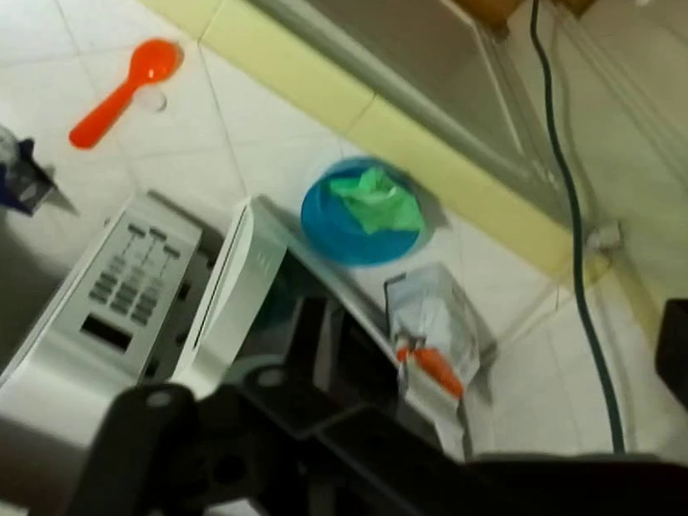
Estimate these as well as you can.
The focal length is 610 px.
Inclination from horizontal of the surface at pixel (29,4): 0°
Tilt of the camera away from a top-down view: 38°
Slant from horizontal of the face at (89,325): 88°
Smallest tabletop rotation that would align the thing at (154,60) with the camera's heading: 46°
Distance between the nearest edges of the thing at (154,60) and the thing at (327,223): 0.166 m
